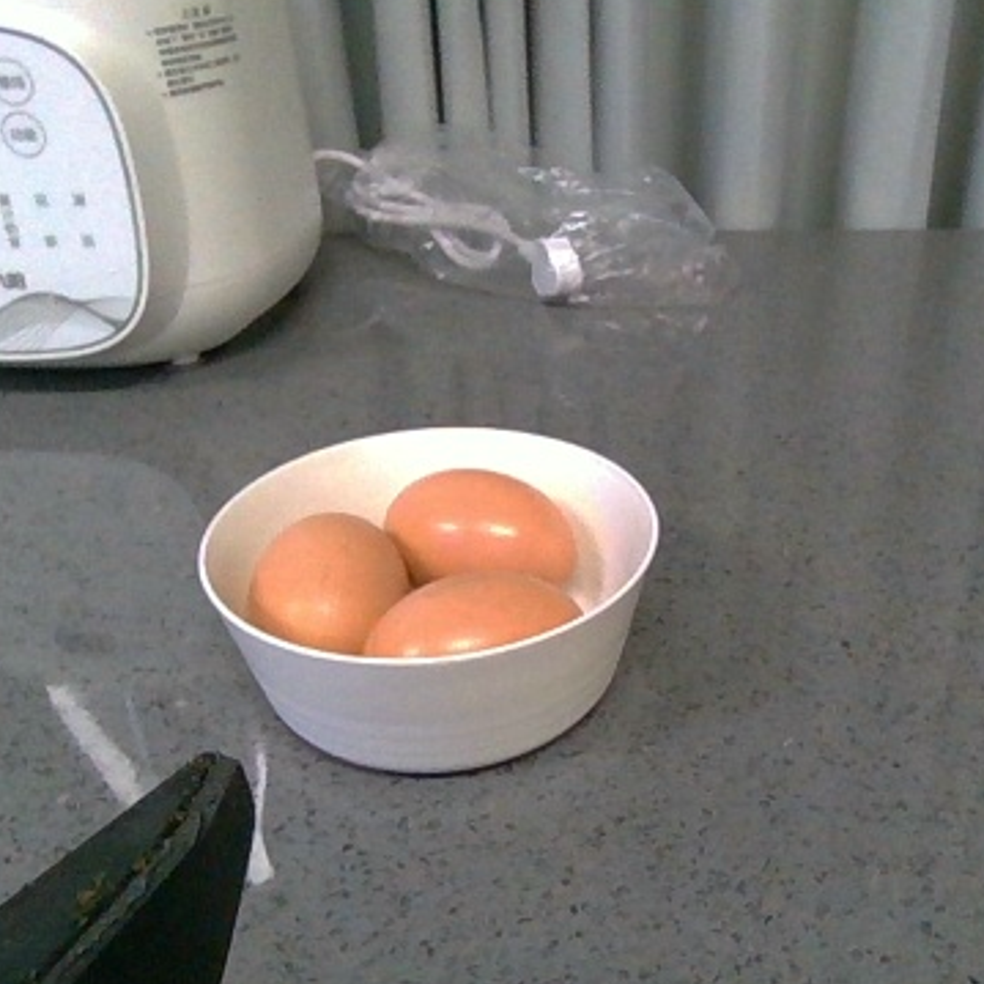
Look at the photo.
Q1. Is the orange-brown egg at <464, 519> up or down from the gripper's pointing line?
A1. down

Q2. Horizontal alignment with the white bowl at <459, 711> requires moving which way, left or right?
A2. left

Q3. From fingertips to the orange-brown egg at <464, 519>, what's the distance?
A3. 20.8 cm

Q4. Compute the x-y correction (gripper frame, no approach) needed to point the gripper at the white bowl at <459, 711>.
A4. 3.7 cm to the left and 8.7 cm down

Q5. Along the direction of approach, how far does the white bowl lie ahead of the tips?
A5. 11.9 cm

